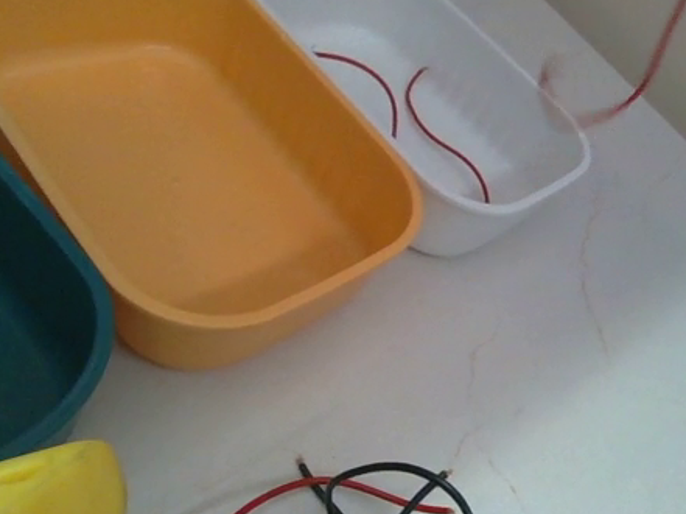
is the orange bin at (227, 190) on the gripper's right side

No

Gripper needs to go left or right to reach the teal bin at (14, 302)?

Left

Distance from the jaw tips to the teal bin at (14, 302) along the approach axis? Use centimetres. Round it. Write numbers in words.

Fifteen centimetres

